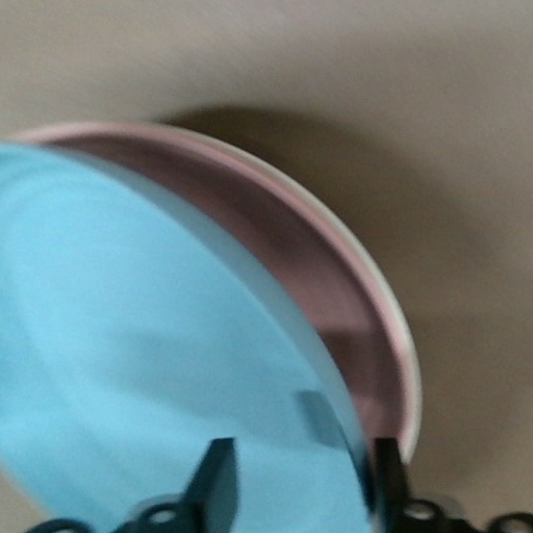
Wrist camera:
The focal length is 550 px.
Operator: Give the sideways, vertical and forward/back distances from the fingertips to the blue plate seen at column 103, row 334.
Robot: 0.073 meters left, 0.032 meters up and 0.033 meters forward to reach the blue plate.
